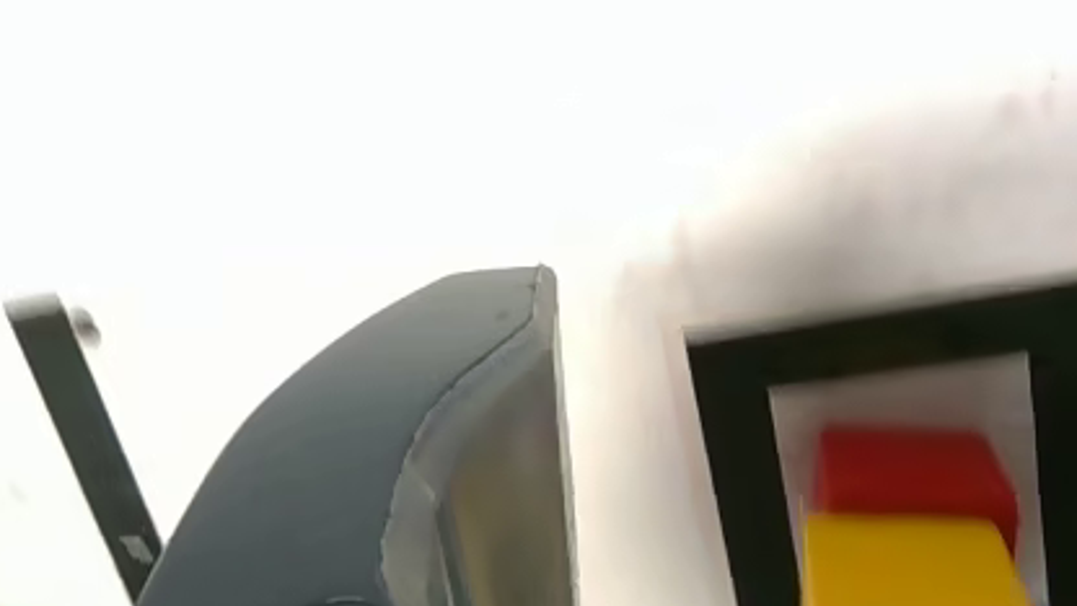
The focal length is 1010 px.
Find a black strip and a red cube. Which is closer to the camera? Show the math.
Black strip: pixel (50, 345), depth: about 29.3 cm
Red cube: pixel (873, 472), depth: about 23.2 cm
Depths: 23.2 < 29.3
Answer: red cube
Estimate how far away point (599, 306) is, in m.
0.255
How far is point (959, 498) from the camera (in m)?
0.220
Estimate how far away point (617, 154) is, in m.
0.240
